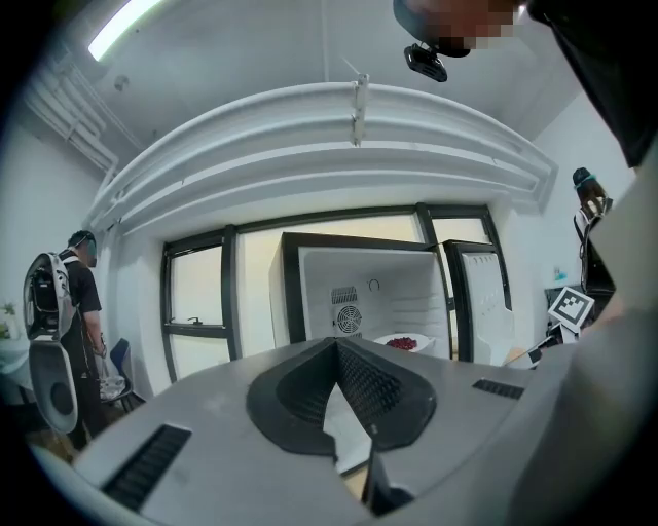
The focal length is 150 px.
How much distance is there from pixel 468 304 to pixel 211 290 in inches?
64.22

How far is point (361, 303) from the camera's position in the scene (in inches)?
19.07

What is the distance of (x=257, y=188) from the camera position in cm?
98.1

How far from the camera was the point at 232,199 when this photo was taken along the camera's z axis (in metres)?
0.97

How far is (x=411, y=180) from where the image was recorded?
97.4 cm

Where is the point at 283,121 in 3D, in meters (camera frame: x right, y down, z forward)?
(-0.255, -0.754, 0.638)

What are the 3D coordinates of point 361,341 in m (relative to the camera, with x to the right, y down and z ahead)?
(0.021, 0.054, 0.099)

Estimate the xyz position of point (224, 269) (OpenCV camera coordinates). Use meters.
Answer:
(-0.871, 0.056, 1.126)

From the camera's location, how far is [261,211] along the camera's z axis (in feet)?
3.55

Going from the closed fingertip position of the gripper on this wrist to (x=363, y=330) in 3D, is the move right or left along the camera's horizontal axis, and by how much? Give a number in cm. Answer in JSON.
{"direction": "right", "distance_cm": 9.5}

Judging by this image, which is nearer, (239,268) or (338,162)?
(338,162)

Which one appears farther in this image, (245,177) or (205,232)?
(205,232)

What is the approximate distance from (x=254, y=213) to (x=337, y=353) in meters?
1.24

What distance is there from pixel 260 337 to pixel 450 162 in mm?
2078

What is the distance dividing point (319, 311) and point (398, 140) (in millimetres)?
1058

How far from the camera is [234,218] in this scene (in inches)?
43.52

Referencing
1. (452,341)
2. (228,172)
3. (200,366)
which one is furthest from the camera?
(200,366)

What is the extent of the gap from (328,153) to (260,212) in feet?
2.13

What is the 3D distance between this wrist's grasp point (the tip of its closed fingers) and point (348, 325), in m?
0.35

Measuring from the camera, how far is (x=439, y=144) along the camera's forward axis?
0.76m

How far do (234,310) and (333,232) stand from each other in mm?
1011

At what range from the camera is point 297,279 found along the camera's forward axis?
8.05 inches

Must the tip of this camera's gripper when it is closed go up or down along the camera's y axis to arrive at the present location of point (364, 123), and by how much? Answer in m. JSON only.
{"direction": "up", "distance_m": 0.817}

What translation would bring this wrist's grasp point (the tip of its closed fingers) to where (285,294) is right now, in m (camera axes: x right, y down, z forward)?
(-0.067, -0.013, 0.084)

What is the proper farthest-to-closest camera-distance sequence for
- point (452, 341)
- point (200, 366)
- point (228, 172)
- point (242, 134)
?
point (200, 366)
point (228, 172)
point (242, 134)
point (452, 341)

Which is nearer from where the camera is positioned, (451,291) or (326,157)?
(451,291)

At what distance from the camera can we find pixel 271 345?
42.41 inches
